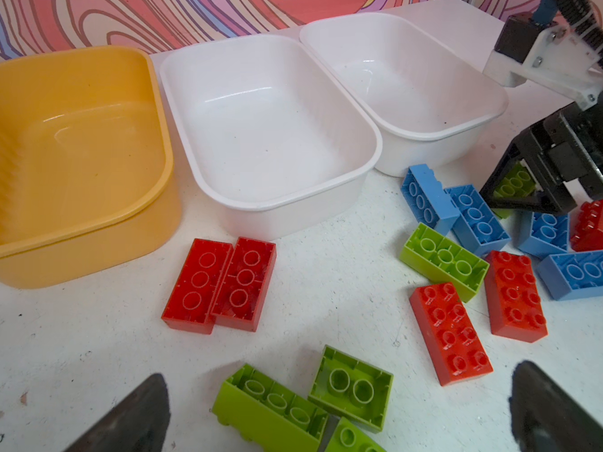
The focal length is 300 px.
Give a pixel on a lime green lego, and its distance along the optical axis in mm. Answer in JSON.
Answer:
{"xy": [513, 183], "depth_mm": 287}

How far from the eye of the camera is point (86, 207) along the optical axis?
29.5 cm

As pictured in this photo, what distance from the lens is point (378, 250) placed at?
0.28 m

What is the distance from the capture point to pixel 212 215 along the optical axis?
29.3 cm

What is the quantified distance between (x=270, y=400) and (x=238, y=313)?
6.1 centimetres

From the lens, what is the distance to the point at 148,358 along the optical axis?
22.3 centimetres

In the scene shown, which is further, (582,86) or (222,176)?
(222,176)

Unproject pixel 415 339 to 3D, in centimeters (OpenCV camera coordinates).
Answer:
(8.9, 8.2, 23.2)

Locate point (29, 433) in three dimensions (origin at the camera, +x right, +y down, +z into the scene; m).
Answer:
(-0.169, 0.121, 0.199)

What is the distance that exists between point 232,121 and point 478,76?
29.2 cm

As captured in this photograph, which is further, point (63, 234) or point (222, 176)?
point (222, 176)

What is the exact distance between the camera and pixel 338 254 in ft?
0.90

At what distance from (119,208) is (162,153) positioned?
2.97 inches

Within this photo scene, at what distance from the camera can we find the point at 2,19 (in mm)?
404

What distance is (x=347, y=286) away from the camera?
0.26 m

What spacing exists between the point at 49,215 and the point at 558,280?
1.479ft

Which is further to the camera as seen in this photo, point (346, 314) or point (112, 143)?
point (112, 143)

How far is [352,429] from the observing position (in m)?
0.18
